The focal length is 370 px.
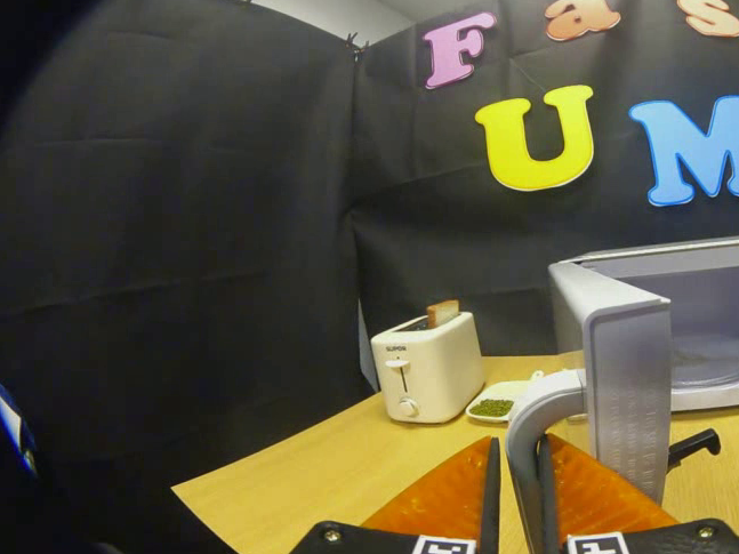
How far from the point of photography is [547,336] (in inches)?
31.69

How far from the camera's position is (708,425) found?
10.42 inches

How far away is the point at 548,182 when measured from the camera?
2.577 ft

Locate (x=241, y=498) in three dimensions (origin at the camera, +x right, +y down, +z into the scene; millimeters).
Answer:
(-201, 302, 380)

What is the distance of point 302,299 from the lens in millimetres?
1007

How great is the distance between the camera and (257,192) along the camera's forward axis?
3.069 feet

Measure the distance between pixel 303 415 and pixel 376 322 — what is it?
38.9cm

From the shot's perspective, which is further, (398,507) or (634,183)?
(634,183)

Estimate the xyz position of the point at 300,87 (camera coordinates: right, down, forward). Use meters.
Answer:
(-0.274, -0.646, 1.014)

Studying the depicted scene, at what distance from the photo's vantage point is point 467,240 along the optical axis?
3.059 ft

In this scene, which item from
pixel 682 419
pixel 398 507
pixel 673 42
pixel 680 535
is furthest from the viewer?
pixel 673 42

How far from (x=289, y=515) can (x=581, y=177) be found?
0.91 m

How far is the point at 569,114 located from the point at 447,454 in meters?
0.87

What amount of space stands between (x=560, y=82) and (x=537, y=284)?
24.01 inches

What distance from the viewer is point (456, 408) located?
1.756ft

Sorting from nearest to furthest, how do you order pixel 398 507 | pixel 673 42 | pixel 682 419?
1. pixel 398 507
2. pixel 682 419
3. pixel 673 42

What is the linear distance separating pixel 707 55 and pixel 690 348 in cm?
82.6

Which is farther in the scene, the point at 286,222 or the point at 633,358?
the point at 286,222

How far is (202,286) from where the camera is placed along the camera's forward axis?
32.51 inches

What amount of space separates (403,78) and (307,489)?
47.83 inches

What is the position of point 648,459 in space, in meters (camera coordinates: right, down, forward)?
(0.101, 0.085, 0.100)

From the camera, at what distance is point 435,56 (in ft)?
3.23

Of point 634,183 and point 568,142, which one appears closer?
point 634,183
